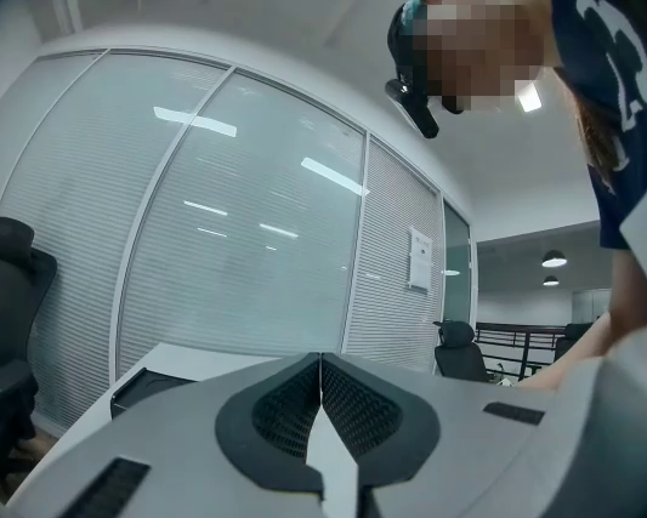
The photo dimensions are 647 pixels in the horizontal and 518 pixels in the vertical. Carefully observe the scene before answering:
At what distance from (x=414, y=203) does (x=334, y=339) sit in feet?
4.179

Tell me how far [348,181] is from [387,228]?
41.8cm

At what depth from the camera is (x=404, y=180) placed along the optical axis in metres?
1.436

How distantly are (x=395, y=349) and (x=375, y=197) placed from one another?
107.0 cm

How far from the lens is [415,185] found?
151.5 centimetres

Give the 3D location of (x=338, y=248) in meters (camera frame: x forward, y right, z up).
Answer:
(1.018, 0.081, 0.061)

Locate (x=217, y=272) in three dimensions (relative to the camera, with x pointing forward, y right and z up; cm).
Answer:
(71.6, -45.1, -5.4)

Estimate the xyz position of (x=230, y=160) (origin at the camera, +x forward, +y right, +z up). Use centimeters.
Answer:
(78.5, -45.4, 48.7)

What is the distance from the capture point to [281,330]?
0.812 meters

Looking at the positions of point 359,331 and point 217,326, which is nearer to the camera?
point 217,326

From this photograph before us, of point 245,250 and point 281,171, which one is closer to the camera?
point 245,250

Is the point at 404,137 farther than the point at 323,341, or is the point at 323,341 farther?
the point at 404,137

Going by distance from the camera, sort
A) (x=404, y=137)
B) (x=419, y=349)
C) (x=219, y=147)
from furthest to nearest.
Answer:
(x=404, y=137) → (x=419, y=349) → (x=219, y=147)

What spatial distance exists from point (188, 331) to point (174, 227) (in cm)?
44.5

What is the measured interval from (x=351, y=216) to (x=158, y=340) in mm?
1162

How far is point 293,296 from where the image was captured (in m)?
0.861

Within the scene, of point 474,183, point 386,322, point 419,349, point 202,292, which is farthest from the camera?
point 474,183

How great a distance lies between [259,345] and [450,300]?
180.3cm

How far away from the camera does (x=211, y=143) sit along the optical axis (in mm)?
745

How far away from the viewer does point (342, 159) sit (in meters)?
1.128

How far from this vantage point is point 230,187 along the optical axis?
2.547 feet

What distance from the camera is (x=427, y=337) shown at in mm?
1341

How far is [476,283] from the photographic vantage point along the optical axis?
1.956 metres
